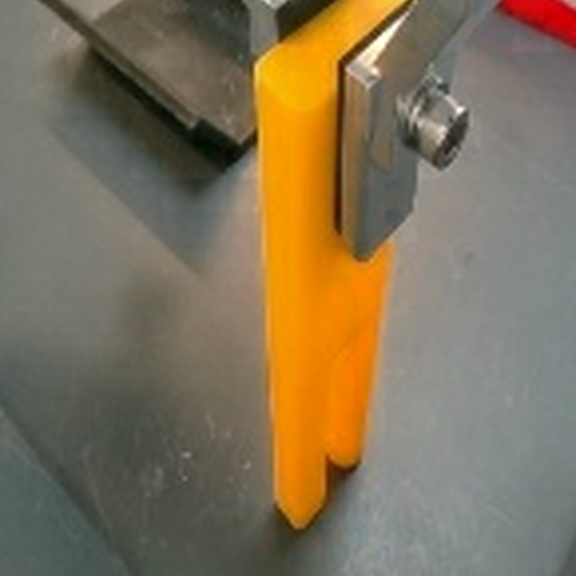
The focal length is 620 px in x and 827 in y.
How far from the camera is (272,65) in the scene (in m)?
0.128

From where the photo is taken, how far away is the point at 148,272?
11.54 inches

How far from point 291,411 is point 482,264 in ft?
0.480

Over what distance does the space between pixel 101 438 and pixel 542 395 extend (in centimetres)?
18.6

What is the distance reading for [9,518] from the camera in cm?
20.7

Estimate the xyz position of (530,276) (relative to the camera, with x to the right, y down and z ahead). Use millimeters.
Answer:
(116, -4, 293)

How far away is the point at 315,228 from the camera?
0.146 metres

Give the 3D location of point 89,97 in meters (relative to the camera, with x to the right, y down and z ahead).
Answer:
(-0.110, -0.080, 0.351)

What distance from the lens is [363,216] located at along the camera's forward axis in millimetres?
137

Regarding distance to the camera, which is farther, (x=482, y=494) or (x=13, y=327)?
(x=13, y=327)

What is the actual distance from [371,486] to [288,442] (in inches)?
2.28

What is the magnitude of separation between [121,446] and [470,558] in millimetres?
141

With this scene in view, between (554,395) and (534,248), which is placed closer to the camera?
(554,395)

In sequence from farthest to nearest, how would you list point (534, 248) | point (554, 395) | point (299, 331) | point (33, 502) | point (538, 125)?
point (538, 125) > point (534, 248) > point (554, 395) > point (33, 502) > point (299, 331)

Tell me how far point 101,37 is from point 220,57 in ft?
0.226

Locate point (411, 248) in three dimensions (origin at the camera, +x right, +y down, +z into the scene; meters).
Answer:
(0.060, -0.014, 0.301)

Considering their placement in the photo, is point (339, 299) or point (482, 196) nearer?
point (339, 299)

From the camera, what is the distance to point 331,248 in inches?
6.09

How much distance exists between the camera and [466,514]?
23.8cm

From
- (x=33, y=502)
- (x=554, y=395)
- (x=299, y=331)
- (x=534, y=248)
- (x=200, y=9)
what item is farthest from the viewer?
(x=200, y=9)

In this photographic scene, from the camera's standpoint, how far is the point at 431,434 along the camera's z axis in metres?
0.254

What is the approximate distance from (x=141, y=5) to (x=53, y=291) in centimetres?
15.9

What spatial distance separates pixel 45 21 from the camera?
38.2 cm
